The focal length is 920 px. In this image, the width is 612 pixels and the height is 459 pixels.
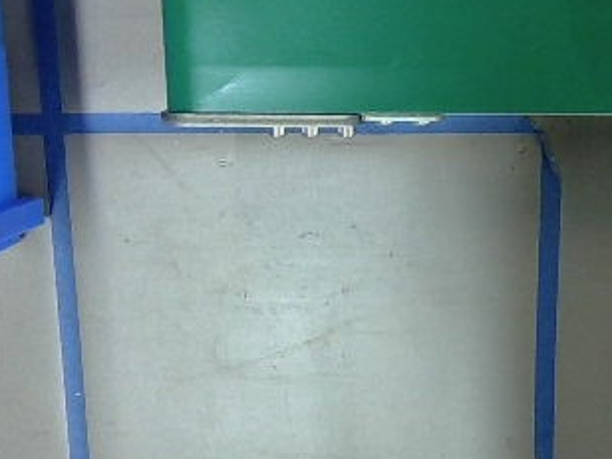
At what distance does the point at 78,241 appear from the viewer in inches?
18.73

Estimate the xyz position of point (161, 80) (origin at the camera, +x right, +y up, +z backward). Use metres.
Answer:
(-0.067, 0.071, -0.452)

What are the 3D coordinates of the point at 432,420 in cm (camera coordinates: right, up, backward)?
(6.4, -9.8, -46.6)

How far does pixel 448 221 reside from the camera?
445mm

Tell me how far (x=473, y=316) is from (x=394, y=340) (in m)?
0.042

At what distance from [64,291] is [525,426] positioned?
242 mm

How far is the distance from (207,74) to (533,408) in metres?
0.231

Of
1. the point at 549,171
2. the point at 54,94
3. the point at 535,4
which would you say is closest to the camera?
the point at 535,4

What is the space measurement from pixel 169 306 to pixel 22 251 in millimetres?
77

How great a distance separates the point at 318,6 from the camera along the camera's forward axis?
0.365 m

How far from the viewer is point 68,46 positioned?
456 mm

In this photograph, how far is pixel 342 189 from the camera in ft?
1.476

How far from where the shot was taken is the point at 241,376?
0.477m

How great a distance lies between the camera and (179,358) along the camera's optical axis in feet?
1.576

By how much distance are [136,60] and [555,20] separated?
203 millimetres

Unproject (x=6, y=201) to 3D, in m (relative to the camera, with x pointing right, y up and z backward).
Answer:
(-0.139, 0.013, -0.459)

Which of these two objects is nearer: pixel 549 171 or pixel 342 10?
pixel 342 10

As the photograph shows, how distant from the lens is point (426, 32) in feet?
1.182

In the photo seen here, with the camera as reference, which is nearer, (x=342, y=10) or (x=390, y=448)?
(x=342, y=10)

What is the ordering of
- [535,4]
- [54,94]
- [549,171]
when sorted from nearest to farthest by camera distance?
[535,4]
[549,171]
[54,94]

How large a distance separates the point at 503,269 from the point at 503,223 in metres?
0.023

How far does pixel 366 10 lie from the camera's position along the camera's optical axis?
0.362 metres

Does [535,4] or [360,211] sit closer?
[535,4]
